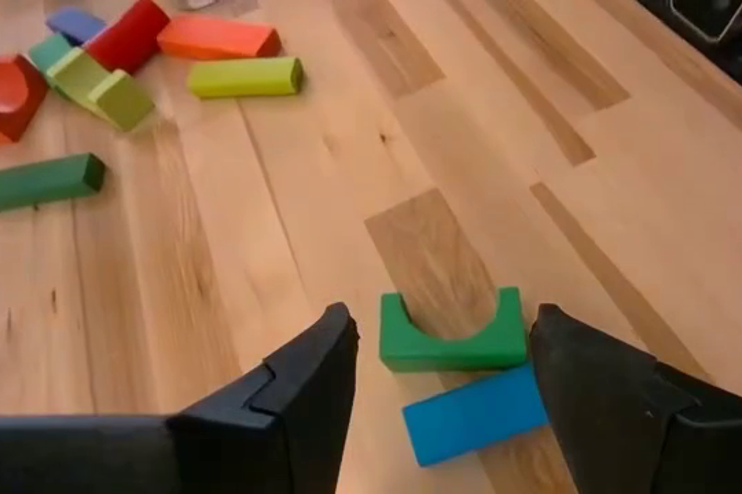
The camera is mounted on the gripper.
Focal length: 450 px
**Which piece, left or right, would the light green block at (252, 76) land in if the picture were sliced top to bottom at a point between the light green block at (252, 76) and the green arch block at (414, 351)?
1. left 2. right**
1

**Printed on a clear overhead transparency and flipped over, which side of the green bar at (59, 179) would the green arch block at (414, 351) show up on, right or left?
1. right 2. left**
2

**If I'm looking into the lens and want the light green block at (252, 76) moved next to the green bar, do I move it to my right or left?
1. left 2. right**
2

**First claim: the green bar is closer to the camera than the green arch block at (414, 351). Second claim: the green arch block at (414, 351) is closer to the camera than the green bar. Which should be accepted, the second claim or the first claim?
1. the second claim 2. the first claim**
1

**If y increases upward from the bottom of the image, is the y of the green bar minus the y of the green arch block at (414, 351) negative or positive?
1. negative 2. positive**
2

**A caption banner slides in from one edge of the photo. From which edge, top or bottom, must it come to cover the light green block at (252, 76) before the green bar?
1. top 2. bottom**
1

